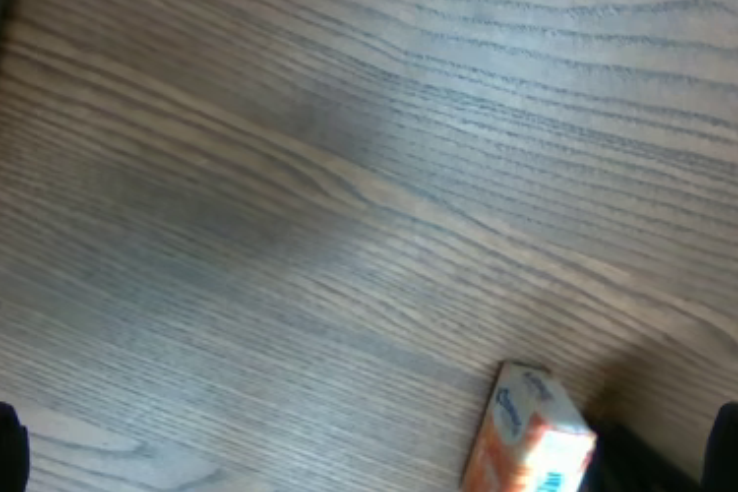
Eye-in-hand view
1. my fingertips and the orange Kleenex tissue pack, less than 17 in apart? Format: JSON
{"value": true}
